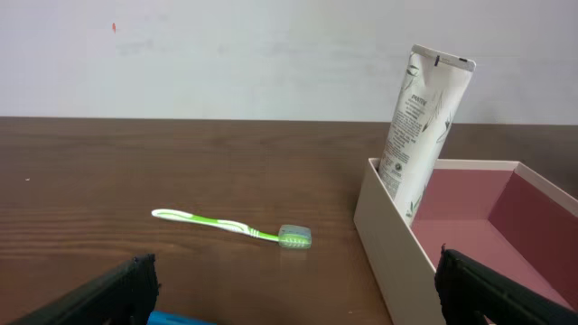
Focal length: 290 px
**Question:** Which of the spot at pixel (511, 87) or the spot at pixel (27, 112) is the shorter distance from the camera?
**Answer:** spot at pixel (27, 112)

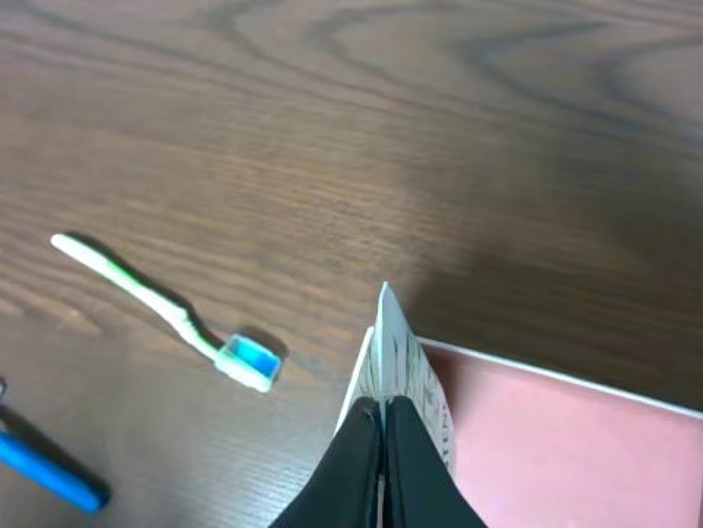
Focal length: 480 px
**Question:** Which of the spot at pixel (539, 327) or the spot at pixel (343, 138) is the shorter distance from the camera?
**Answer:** spot at pixel (539, 327)

